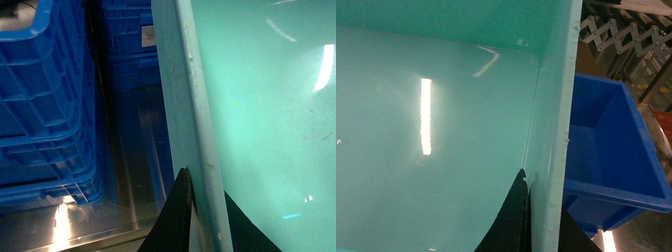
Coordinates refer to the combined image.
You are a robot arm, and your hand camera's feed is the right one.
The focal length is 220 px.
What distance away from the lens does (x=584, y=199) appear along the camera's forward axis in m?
0.38

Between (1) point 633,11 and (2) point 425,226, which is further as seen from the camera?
(1) point 633,11

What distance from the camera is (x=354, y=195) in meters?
0.16

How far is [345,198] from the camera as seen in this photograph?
160mm

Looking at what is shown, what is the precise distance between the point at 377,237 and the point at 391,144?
6.7cm

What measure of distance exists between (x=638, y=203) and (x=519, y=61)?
12.57 inches

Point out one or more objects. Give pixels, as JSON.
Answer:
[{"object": "open blue box", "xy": [607, 146]}]

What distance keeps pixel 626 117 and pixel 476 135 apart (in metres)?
0.48

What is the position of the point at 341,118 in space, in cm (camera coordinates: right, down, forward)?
(-13.0, -0.6, 17.6)

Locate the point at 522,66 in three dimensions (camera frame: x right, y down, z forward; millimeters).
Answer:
(16, -50, 182)

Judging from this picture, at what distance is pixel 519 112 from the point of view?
17.3 centimetres

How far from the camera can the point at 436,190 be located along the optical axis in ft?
0.53

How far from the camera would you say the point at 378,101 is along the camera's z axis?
180 mm

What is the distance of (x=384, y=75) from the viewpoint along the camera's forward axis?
185 millimetres

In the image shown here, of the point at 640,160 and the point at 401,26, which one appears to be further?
the point at 640,160

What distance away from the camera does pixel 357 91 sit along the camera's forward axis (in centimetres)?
18.2

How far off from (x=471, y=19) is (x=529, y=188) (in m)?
0.14

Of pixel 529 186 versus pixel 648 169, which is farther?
pixel 648 169
